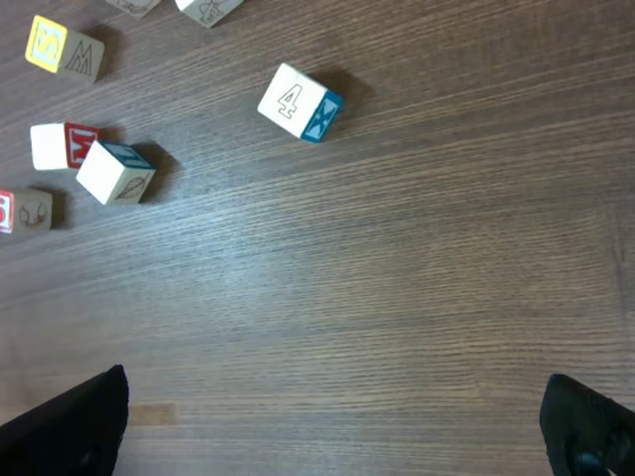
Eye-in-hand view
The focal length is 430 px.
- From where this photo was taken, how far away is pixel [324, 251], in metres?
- Looking through the camera, pixel [324, 251] is about 0.263 m away.
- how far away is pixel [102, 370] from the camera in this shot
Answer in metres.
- Pixel [102, 370] is at a depth of 0.332 m.
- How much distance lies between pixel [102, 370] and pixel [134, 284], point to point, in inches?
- The distance of pixel [102, 370] from pixel [134, 284] is about 3.0 in.
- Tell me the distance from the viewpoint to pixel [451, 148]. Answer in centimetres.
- From the lens, pixel [451, 148] is about 23.3 cm away.
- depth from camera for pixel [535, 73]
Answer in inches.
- The range from the camera to pixel [535, 73] is 8.5 in.
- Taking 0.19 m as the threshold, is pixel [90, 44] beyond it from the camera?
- Yes.
